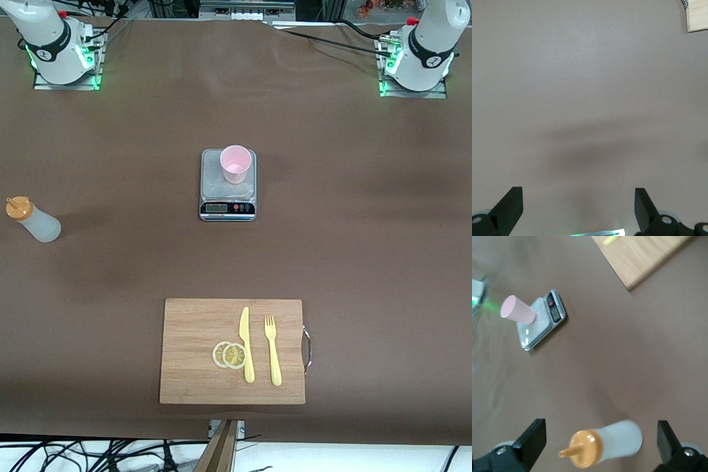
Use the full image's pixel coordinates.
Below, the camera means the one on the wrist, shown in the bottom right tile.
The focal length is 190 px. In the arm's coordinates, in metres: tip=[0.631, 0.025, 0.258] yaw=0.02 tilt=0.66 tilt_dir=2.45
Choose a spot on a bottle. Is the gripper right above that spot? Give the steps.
Bottle: pixel (602, 444)
Where the gripper would land: (675, 416)
Error right in the image ≈ -0.091 m
Error up in the image ≈ -0.041 m
Image right, in the arm's axes = (cos(yaw), sin(yaw)) = (cos(0.02), sin(0.02)) = (1.000, 0.020)
Image up, in the arm's axes = (-sin(yaw), cos(yaw)) = (-0.020, 1.000)
Move = error right · image right + error up · image up = -0.091 · (1.000, 0.020) + (-0.041) · (-0.020, 1.000) = (-0.090, -0.043) m
New position = tip + move = (0.631, 0.025) + (-0.090, -0.043) = (0.541, -0.018) m
Length of the move = √((-0.090)² + (-0.043)²) = 0.100 m
Lined up (within 0.02 m)? 0.100 ≥ 0.02, so no
